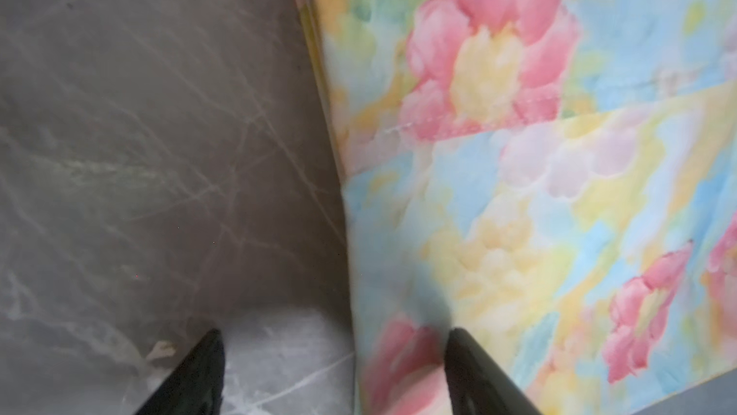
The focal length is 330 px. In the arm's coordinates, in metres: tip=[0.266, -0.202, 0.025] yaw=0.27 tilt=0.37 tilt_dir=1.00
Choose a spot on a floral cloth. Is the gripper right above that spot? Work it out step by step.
Floral cloth: at (562, 33)
Spot straight below the gripper: (324, 319)
Gap right in the image ~ 0.050 m
Gap up in the image ~ 0.081 m
Image right, in the arm's axes = (cos(yaw), sin(yaw)) = (cos(0.27), sin(0.27)) = (0.964, 0.267)
Image up, in the arm's axes = (-sin(yaw), cos(yaw)) = (-0.267, 0.964)
Move = gap right * image right + gap up * image up = 0.050 * (0.964, 0.267) + 0.081 * (-0.267, 0.964) = (0.027, 0.091) m
Target = tip + move = (0.266, -0.202) + (0.027, 0.091) = (0.293, -0.111) m
Distance to move = sqrt(0.027**2 + 0.091**2) = 0.095 m
Lined up (within 0.02 m)? 0.095 >= 0.02, so no
